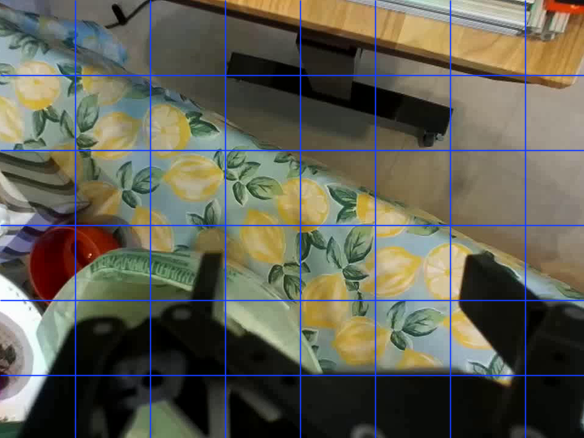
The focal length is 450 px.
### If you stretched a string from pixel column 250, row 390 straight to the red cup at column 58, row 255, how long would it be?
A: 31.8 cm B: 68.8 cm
B: 68.8 cm

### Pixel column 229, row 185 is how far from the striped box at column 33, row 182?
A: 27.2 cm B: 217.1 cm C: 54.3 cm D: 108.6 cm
A: 27.2 cm

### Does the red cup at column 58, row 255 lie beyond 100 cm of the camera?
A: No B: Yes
A: No

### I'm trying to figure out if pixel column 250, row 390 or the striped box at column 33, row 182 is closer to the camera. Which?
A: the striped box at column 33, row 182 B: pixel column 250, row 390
B: pixel column 250, row 390

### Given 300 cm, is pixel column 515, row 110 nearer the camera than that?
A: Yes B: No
A: Yes

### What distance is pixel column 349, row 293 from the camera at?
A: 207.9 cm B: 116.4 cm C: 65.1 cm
C: 65.1 cm

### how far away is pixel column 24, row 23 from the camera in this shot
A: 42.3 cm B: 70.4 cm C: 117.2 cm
B: 70.4 cm

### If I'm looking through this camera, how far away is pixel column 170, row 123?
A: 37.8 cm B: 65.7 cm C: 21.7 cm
B: 65.7 cm

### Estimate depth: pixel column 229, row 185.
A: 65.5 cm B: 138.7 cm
A: 65.5 cm

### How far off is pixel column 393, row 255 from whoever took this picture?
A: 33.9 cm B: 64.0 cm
B: 64.0 cm

